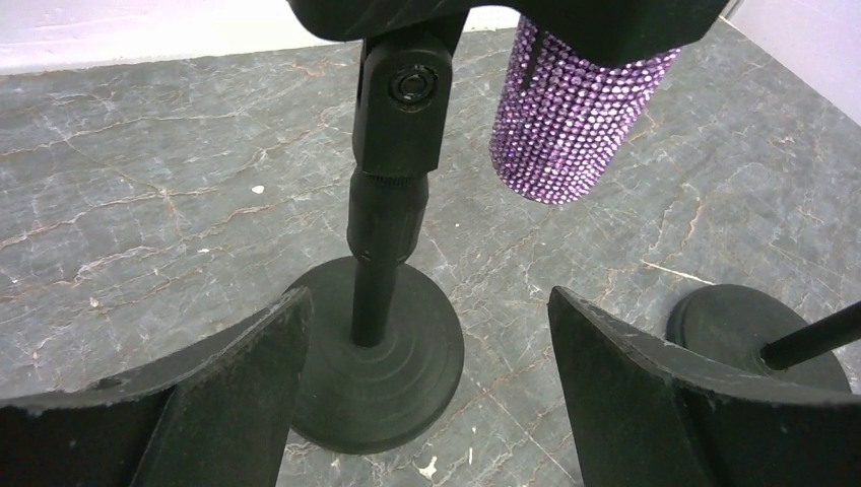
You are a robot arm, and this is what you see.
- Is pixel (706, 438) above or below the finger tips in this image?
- below
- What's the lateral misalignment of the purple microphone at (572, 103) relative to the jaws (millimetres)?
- 33 mm right
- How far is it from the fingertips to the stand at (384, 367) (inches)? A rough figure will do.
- 4 in
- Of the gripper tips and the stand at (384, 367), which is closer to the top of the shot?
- the gripper tips
